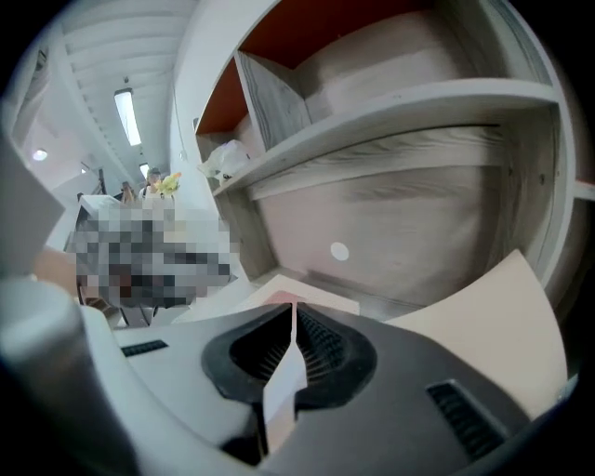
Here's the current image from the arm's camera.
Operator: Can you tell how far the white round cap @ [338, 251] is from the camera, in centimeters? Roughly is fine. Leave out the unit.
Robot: 33
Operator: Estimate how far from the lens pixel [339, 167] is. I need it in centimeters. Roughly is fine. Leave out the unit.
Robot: 23
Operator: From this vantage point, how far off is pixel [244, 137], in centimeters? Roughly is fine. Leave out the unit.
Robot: 38
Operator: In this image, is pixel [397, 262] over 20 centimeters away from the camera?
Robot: yes
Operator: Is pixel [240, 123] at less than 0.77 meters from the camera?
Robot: yes
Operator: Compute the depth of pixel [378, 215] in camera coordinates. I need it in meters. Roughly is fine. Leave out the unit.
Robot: 0.23
